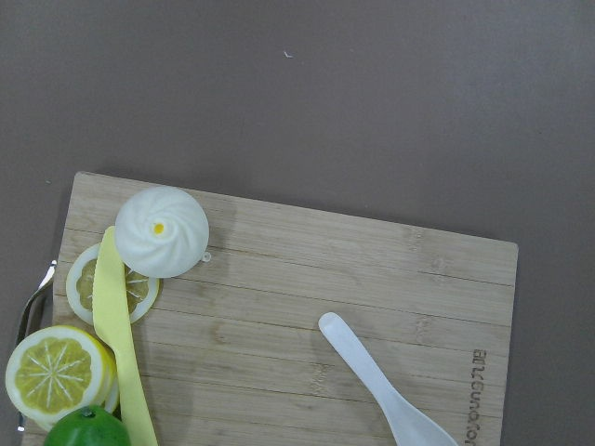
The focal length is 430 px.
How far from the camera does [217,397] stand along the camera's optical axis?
0.970 feet

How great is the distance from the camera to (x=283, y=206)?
1.033 feet

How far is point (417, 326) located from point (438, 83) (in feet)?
0.64

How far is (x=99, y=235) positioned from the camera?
295mm

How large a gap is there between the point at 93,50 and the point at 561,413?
0.46 m

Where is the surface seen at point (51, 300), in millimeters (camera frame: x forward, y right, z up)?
(303, -173, -53)

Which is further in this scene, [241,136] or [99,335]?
[241,136]

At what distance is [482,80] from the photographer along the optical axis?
0.36 m

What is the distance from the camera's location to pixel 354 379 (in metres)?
0.31

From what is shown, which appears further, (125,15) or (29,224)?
(125,15)

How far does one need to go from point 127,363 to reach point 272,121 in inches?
7.91

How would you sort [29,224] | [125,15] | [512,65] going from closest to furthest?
[29,224], [125,15], [512,65]

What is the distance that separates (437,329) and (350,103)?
0.19 m

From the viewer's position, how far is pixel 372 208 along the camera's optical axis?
1.109 feet

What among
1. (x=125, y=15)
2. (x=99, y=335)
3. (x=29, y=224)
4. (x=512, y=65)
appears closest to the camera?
(x=99, y=335)

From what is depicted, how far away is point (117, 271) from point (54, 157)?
0.331ft

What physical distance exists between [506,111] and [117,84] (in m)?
0.31

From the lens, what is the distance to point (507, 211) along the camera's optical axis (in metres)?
0.35

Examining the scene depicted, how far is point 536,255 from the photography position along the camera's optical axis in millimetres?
349

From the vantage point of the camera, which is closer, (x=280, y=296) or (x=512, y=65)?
(x=280, y=296)

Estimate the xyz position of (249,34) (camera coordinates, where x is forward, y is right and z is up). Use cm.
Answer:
(33.9, -3.8, 15.0)

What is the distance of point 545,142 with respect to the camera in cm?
36.0

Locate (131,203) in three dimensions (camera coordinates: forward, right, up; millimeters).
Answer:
(271, -104, 14)
